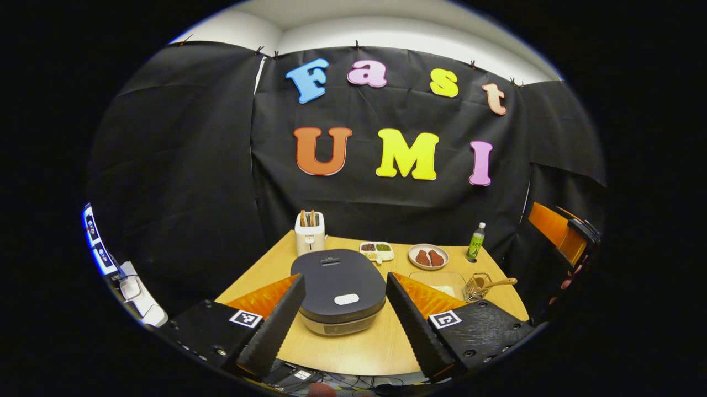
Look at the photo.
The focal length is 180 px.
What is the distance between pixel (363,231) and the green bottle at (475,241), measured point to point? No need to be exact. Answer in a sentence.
The direct distance between pixel (363,231) and the green bottle at (475,241) works out to 59 cm.

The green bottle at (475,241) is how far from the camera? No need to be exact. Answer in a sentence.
The estimated depth of the green bottle at (475,241) from the camera is 61 cm.

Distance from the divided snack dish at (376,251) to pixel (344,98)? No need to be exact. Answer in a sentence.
Going straight from pixel (344,98) to the divided snack dish at (376,251) covers 88 cm.

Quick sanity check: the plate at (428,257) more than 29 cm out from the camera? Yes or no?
yes

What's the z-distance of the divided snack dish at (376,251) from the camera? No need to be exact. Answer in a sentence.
Measured from the camera, the divided snack dish at (376,251) is 73 cm away.

